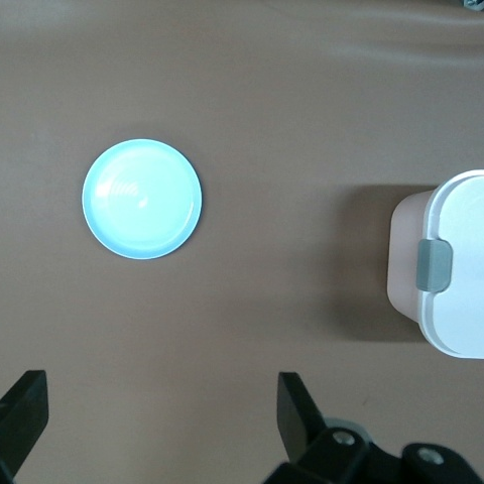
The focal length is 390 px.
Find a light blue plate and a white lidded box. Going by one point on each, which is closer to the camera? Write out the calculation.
Light blue plate: pixel (142, 199), depth ≈ 61.6 cm
White lidded box: pixel (466, 267), depth ≈ 48.3 cm
Compare the depths: 48.3 < 61.6
Closer to the camera: white lidded box
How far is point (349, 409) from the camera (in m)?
0.656
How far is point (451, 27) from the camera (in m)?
0.606
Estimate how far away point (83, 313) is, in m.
0.638
